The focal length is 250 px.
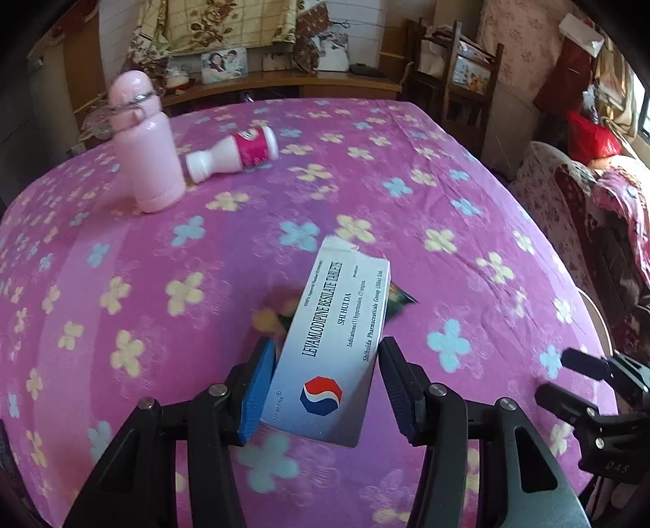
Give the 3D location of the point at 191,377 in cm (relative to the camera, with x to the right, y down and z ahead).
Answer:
(-8.9, 6.6, 14.1)

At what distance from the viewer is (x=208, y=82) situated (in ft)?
2.957

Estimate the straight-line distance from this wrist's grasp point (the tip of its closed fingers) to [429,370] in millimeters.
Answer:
83

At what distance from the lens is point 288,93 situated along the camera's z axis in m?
1.055

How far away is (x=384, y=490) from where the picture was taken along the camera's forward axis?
10.7 centimetres

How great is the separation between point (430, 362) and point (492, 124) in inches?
65.23

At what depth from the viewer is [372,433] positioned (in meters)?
0.130

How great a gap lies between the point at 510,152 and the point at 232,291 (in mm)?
1747

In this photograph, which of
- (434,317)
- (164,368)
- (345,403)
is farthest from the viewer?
(434,317)

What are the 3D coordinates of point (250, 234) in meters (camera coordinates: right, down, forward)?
(-0.067, -0.040, 0.217)

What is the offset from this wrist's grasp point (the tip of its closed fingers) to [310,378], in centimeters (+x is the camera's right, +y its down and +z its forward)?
(-0.6, 0.9, -2.7)

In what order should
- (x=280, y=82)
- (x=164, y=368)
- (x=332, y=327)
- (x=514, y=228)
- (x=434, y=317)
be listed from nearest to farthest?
(x=332, y=327) → (x=164, y=368) → (x=434, y=317) → (x=514, y=228) → (x=280, y=82)

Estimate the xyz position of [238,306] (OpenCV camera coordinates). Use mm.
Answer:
(-63, 20, 175)

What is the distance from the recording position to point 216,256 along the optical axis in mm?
201

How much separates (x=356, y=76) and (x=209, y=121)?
1118 millimetres

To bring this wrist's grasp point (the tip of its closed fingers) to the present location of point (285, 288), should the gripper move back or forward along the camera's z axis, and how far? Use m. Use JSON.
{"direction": "forward", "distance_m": 0.056}

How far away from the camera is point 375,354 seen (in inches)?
4.31

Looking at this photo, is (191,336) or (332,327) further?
(191,336)

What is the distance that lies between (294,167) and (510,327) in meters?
0.297

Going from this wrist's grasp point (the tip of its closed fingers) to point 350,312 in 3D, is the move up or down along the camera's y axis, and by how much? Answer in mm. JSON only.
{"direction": "up", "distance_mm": 18}

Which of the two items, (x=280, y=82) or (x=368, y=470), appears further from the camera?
(x=280, y=82)

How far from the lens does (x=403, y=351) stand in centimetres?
16.3

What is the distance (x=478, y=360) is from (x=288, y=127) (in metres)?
0.433

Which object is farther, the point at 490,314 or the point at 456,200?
the point at 456,200

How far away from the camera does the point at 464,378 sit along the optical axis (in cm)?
15.1

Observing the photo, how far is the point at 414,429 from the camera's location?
0.065m

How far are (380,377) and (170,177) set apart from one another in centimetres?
27.9
